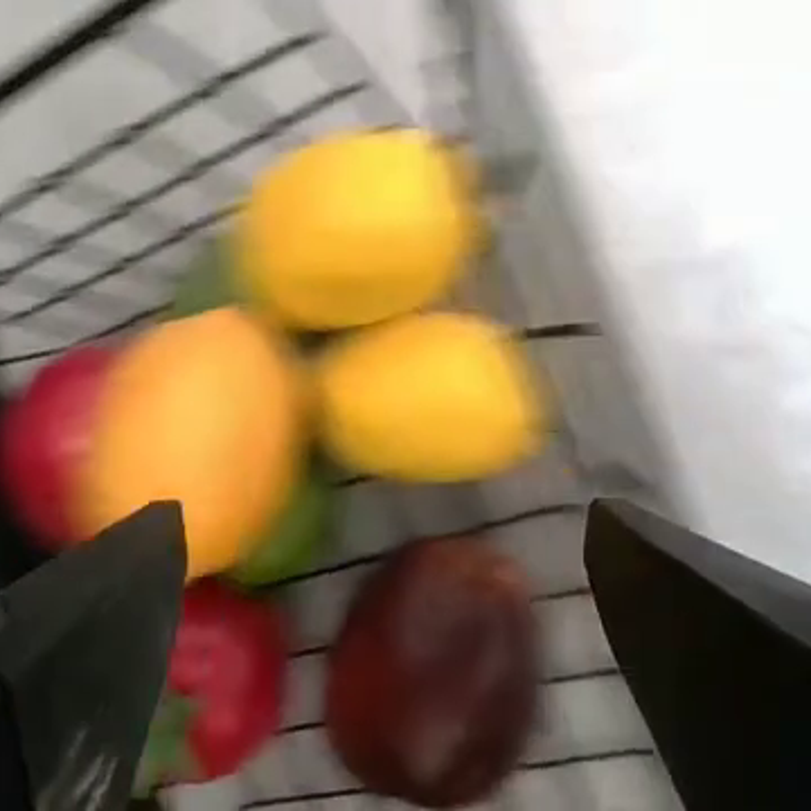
How much more forward travel do the fingers need to be level with the yellow lemon at column 359, row 215?

About 8.8 centimeters

If the end effector should aim straight at the yellow lemon at column 359, row 215, what in-plane move is needed?

Left: 0.2 centimeters and up: 3.7 centimeters

